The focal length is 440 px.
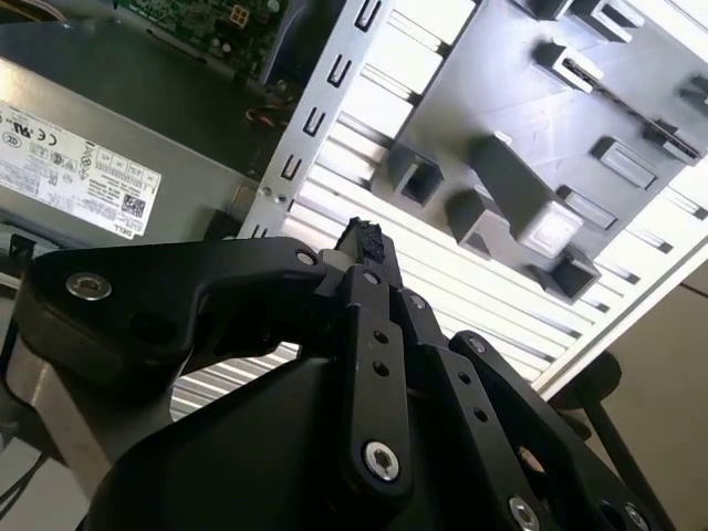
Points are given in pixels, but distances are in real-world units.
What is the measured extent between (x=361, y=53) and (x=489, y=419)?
138 mm

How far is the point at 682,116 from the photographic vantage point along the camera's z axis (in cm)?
33.2

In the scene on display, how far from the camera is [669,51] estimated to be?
30.9cm

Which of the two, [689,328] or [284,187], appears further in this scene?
[689,328]

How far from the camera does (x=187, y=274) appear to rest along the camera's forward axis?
0.084 metres

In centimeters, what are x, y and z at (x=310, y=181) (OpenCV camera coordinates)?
(-3.6, -7.0, 37.1)

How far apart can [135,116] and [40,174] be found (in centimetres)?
5.6

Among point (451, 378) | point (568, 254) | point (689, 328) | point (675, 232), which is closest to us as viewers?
point (451, 378)

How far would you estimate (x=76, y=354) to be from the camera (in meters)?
0.065

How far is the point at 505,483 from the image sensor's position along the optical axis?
0.068m

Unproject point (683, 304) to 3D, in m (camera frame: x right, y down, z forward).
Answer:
(1.124, 0.137, 1.474)

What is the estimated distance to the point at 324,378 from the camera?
83 millimetres

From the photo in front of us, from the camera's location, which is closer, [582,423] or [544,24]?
[544,24]

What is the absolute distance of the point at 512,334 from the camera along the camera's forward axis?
0.460 m

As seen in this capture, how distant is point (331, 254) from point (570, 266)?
0.331 meters

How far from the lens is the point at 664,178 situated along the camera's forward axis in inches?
14.13

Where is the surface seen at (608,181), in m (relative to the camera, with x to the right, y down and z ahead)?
(0.213, -0.069, 0.361)

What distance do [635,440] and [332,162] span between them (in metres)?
2.125

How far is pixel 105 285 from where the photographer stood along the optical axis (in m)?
0.072

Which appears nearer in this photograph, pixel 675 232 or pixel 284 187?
pixel 284 187

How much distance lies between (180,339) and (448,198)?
1.074ft

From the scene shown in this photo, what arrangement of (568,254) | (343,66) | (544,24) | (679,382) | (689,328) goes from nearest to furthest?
(343,66) < (544,24) < (568,254) < (689,328) < (679,382)

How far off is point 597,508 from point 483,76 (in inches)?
12.18
